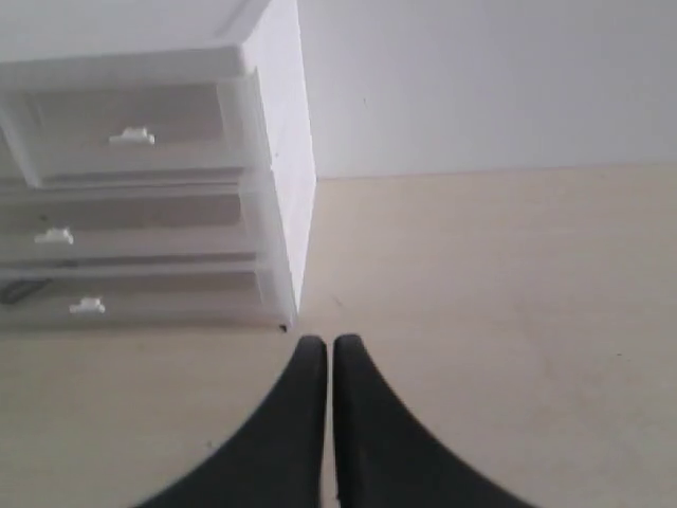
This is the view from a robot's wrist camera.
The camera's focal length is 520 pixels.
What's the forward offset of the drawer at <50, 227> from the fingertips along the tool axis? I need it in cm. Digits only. 29.2
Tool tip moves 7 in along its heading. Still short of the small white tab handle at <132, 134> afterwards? yes
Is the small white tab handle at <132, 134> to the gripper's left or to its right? left
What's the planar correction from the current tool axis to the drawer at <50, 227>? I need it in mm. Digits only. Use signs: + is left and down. (+222, +70)
